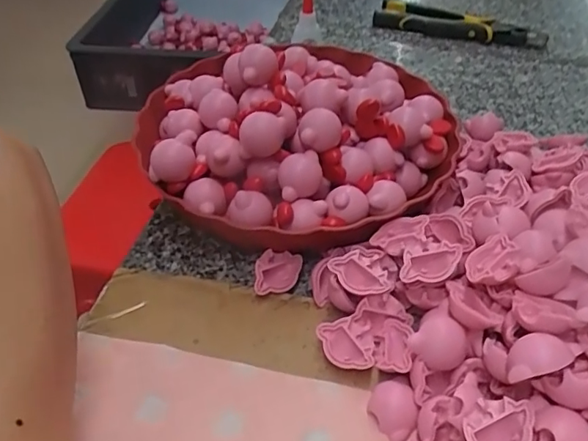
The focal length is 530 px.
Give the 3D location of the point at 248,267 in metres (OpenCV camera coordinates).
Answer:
(-0.031, 0.032, 0.363)

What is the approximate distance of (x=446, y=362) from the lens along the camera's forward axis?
0.914 ft

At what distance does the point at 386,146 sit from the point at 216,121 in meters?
0.12

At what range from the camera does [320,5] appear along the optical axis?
665 millimetres

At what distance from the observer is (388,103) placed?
1.283 feet

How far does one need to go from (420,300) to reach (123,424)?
0.18m

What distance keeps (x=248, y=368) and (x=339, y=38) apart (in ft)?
1.38

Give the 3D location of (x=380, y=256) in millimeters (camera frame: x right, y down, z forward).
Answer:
(53, 22, 321)

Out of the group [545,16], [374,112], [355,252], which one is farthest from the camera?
[545,16]

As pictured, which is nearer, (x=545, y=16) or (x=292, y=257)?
(x=292, y=257)

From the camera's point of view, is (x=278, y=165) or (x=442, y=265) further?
(x=278, y=165)

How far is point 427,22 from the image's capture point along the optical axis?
0.60m

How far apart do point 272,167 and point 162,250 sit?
10.1 cm

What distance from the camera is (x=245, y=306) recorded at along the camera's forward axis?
336 millimetres

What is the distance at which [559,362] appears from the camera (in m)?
0.23

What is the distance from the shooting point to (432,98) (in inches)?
15.68

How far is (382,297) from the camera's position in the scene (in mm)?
310

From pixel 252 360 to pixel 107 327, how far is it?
9.3cm

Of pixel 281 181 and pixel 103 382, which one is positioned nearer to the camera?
pixel 103 382

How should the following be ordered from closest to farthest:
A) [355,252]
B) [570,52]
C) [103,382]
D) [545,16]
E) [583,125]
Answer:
[103,382]
[355,252]
[583,125]
[570,52]
[545,16]

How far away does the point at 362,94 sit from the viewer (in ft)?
1.22

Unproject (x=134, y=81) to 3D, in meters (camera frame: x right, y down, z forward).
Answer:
(-0.259, -0.226, 0.859)

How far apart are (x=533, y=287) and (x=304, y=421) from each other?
0.14 m
